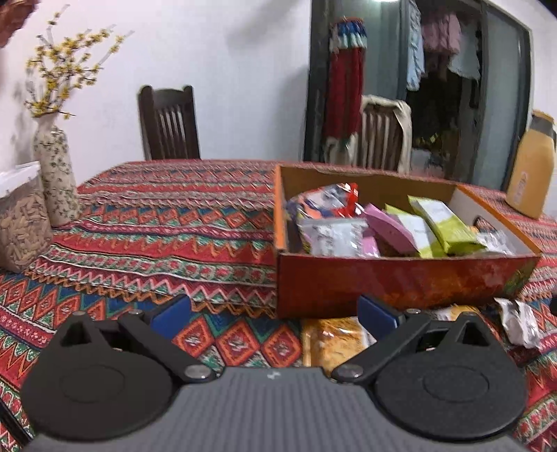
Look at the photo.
direct distance the spot at pixel (x=467, y=150)–the spot at pixel (x=339, y=151) (centimetres) ... 252
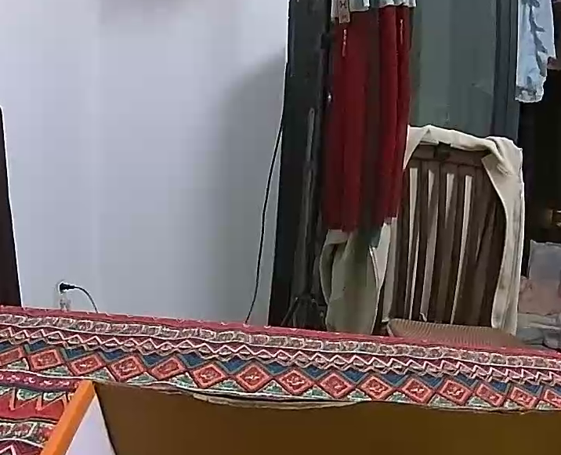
direct distance the spot at pixel (x=374, y=44)–the spot at pixel (x=348, y=393) (centimetres) ... 111
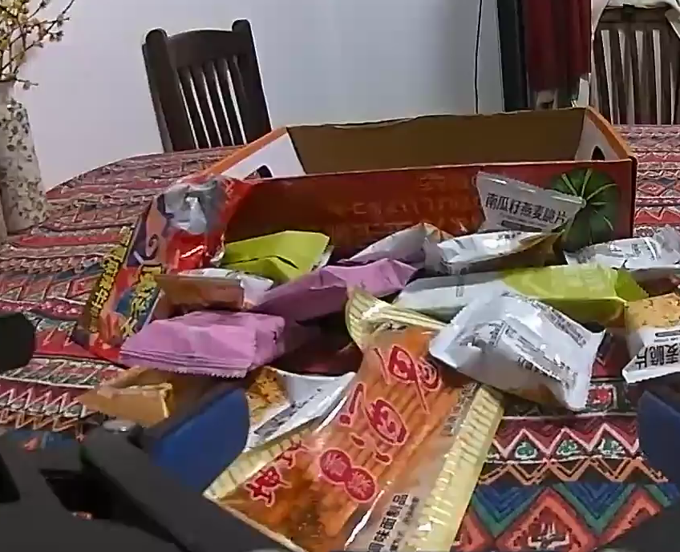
direct distance the spot at pixel (x=159, y=496)–the spot at pixel (x=335, y=280) (centimetres) ... 24
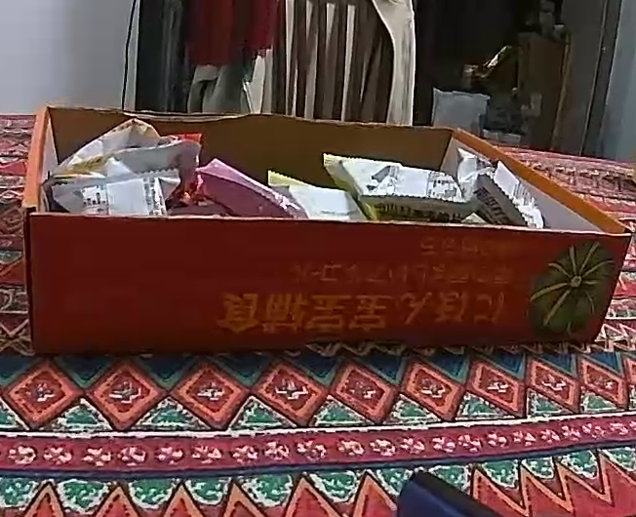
direct distance the spot at pixel (x=542, y=287)–the spot at pixel (x=379, y=353) (centimetres) ... 10
